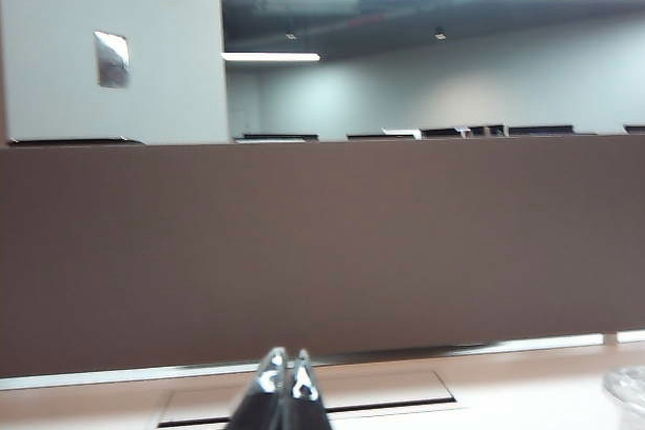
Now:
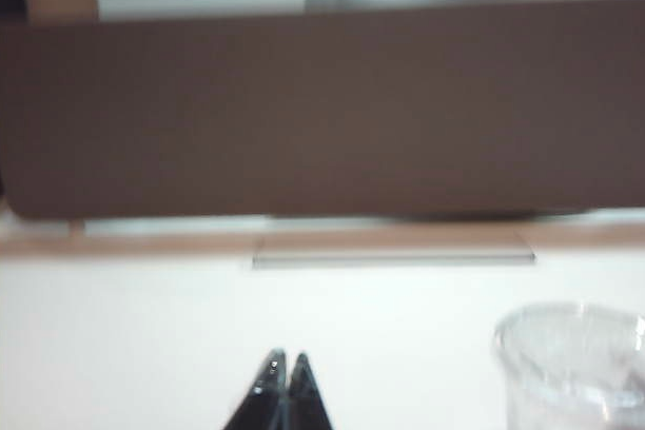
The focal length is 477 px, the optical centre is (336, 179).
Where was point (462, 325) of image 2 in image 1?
out of view
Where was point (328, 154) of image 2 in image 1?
[245, 292]
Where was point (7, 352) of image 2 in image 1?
out of view
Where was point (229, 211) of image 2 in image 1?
[133, 358]
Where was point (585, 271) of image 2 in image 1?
[503, 411]
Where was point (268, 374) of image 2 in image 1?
on the gripper
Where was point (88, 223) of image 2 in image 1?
out of view
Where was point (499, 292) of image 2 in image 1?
out of view
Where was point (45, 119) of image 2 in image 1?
out of view
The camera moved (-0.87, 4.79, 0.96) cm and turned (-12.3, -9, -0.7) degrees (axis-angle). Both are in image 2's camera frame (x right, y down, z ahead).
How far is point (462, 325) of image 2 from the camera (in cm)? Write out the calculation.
Match in image 1: out of view, so can't triangulate
Estimated depth ≈ 49.2 cm
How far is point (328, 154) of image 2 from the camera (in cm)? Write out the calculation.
Match in image 1: (245, 292)
Lens distortion: small
With the camera's turn undone = (245, 292) rotated by (12.3, 9, 0.7) degrees = (322, 186)
Shift in y = 186 - 154 = 32 px
Pixels from centre = 186 - 179 = 7 px
Depth = (focal length * move down - pixels from centre * move ahead) / shift = (477 * 4.79 - 7 * 0.96) / 32 = (2284.83 - 6.72) / 32 = 2278.11 / 32 = 71.2 cm
